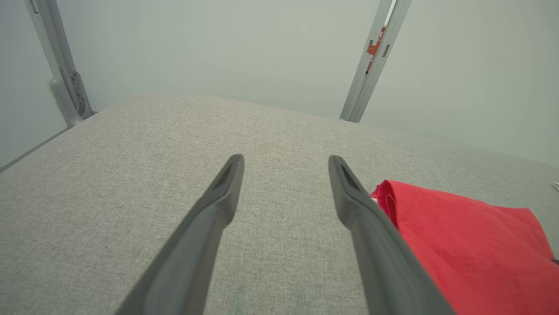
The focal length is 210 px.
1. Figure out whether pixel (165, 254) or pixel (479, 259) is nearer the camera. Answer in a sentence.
Between pixel (165, 254) and pixel (479, 259), the nearer to the camera turns out to be pixel (165, 254).
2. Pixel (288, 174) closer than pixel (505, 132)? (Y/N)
Y
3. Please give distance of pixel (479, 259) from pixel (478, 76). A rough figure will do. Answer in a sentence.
Taking depth into account, pixel (479, 259) and pixel (478, 76) are 716 millimetres apart.
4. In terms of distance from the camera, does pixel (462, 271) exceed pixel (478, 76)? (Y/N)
N
